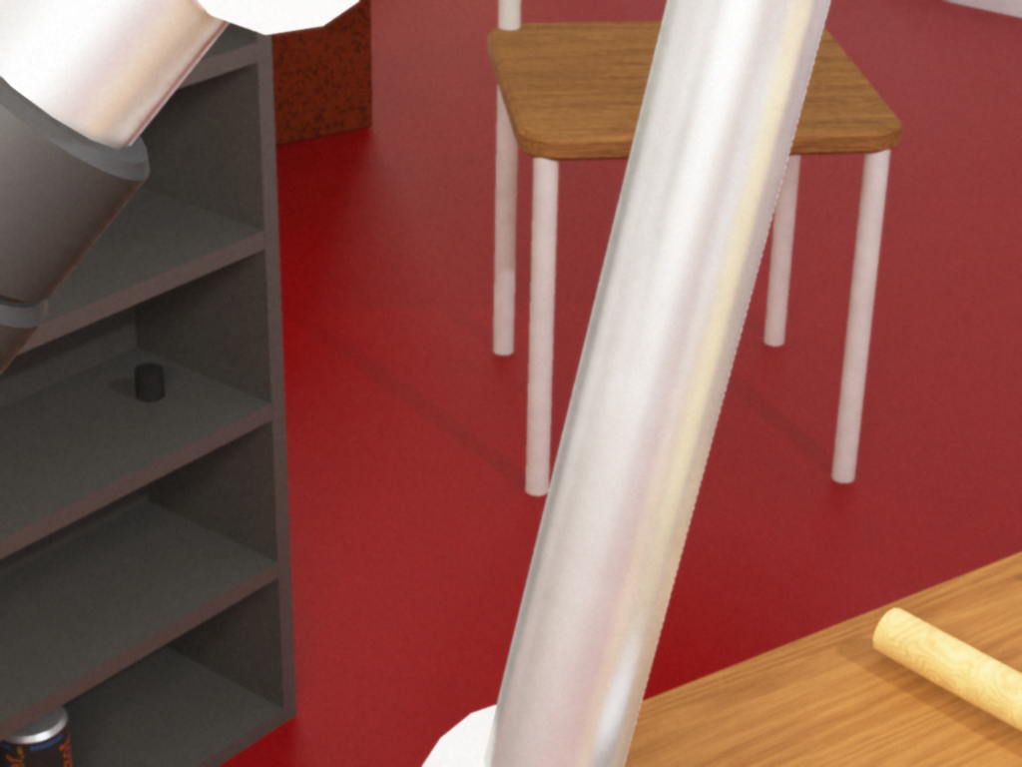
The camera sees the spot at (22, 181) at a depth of 0.48 m.
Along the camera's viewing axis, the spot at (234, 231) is 1.82 m out.
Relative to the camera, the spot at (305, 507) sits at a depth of 2.44 m.
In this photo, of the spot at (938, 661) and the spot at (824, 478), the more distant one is the spot at (824, 478).
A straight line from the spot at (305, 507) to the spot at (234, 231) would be 0.68 m long.
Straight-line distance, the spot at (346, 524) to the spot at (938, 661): 1.45 m.
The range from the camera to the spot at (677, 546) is 0.72 m.
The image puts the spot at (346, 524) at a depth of 2.41 m.
